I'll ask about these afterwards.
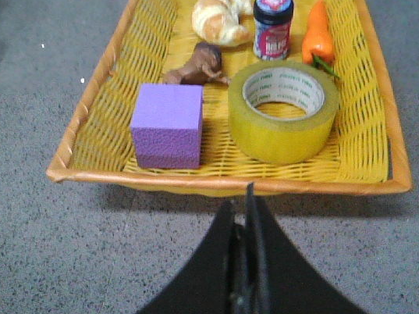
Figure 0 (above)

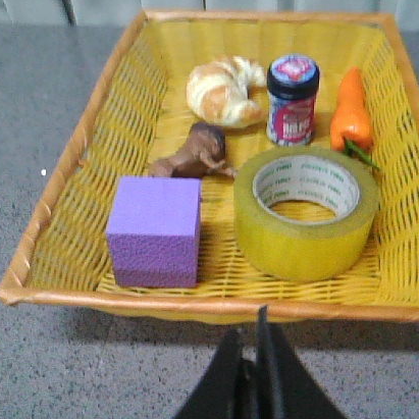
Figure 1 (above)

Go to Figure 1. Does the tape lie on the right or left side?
right
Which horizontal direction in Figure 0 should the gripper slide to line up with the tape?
right
